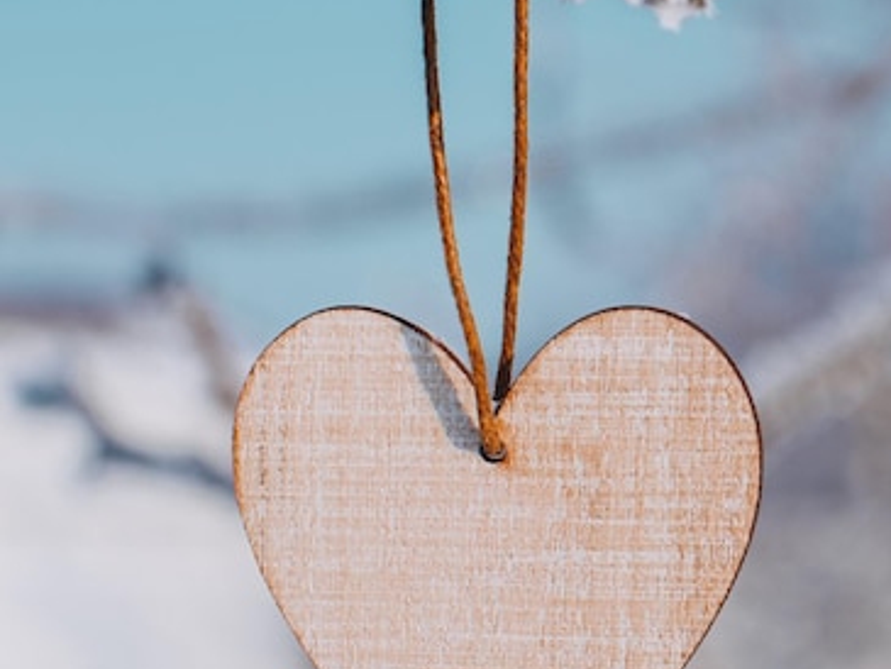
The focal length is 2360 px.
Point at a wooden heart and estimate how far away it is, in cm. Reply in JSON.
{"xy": [499, 548], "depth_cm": 37.2}
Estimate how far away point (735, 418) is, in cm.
37.0
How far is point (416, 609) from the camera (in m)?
0.37
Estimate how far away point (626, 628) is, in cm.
37.4
